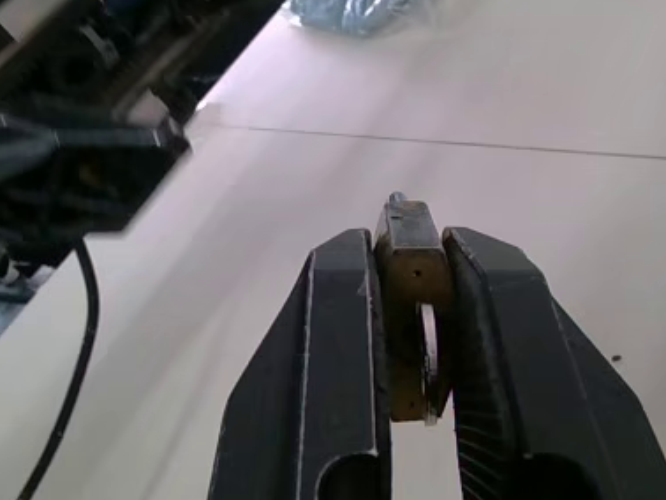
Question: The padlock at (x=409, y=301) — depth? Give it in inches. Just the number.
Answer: 3.4

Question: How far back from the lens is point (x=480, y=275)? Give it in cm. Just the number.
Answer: 7.8

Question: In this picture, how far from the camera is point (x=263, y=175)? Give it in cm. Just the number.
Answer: 51.3

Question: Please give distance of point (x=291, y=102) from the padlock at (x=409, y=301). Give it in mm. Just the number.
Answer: 487

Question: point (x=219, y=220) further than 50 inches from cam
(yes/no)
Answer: No

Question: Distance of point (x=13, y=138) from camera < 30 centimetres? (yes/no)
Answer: Yes

